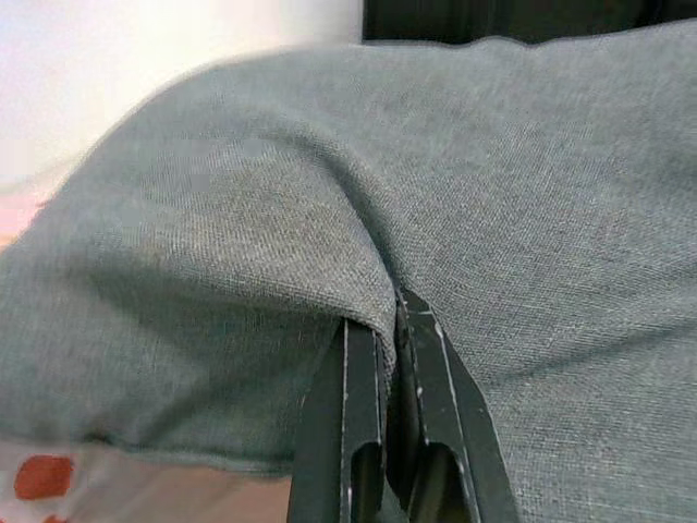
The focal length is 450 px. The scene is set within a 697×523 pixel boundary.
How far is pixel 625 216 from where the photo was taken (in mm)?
114

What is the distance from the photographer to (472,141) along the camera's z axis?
126 millimetres

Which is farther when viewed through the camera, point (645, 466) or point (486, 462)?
point (645, 466)

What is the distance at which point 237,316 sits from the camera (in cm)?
10.2

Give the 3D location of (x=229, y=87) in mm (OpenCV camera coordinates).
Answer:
(-43, -61, 156)

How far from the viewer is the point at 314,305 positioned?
87 mm

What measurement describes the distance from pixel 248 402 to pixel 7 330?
0.217 feet

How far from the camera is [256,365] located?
10.4 centimetres

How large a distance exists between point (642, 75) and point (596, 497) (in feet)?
0.394

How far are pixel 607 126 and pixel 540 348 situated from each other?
0.071 m

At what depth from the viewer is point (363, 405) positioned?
71mm

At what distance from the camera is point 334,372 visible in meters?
0.077

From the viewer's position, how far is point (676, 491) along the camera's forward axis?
91mm

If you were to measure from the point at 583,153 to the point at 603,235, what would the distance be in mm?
26

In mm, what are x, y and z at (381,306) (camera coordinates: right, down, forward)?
(6, 9, 88)

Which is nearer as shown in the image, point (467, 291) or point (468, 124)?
point (467, 291)

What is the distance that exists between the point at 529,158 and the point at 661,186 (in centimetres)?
3.6

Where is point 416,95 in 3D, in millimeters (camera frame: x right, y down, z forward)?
(20, -52, 141)

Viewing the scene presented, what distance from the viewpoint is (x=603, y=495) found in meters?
0.087

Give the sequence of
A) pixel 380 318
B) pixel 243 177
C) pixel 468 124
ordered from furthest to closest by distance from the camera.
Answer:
pixel 468 124 → pixel 243 177 → pixel 380 318

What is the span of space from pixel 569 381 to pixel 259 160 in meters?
0.091

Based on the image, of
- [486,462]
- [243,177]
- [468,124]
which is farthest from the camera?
[468,124]
